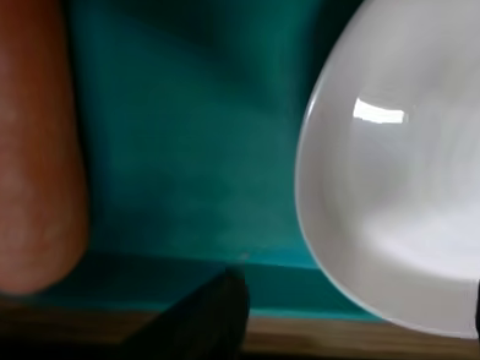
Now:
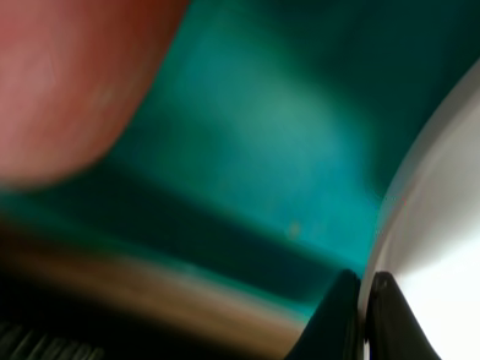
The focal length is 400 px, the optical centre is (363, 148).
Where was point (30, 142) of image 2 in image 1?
[32, 276]
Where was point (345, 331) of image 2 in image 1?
on the gripper
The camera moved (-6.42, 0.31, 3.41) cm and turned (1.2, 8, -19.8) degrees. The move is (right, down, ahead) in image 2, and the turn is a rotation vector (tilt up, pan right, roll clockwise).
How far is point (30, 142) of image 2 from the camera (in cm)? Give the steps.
In image 1: (32, 276)
Lens distortion: too large to triangulate
Depth ≈ 6.7 cm
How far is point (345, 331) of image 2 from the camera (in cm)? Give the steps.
In image 1: it moves with the camera, so can't triangulate
Depth ≈ 6.5 cm
